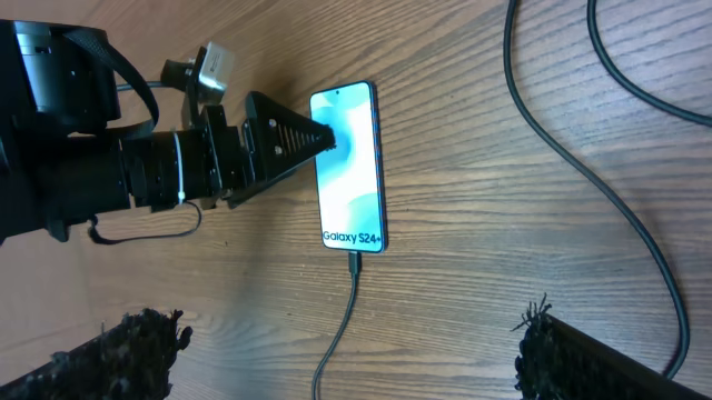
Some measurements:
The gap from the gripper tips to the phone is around 26.2 cm.
